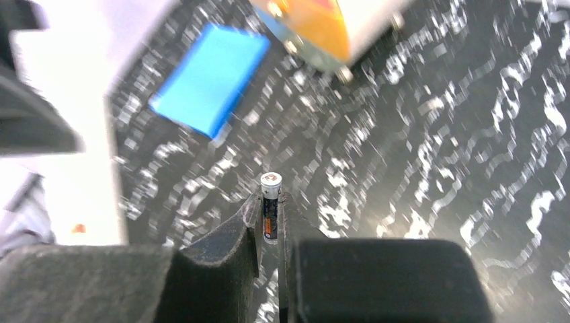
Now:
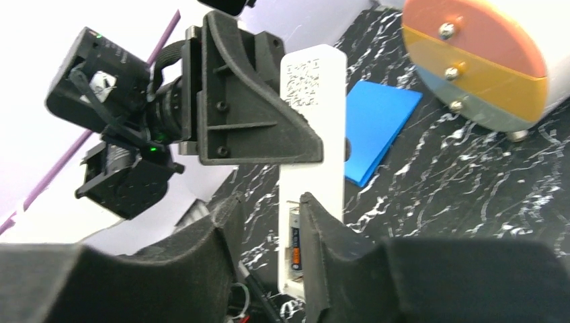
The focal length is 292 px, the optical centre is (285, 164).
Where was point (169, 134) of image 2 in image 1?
out of view
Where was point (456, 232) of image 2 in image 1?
[298, 174]
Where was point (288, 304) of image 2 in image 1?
hidden
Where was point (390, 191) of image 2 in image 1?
[242, 143]
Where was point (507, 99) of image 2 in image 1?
[324, 40]
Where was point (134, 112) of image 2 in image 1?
out of view
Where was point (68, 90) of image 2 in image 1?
moved
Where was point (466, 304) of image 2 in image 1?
on the gripper
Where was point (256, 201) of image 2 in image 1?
hidden
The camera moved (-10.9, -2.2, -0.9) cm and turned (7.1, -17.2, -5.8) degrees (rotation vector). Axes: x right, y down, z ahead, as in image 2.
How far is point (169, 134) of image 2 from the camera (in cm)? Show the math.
Match in image 1: out of view, so can't triangulate
Depth ≈ 25.7 cm
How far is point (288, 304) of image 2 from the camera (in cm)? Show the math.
Match in image 1: hidden, so can't triangulate
Depth ≈ 52.6 cm
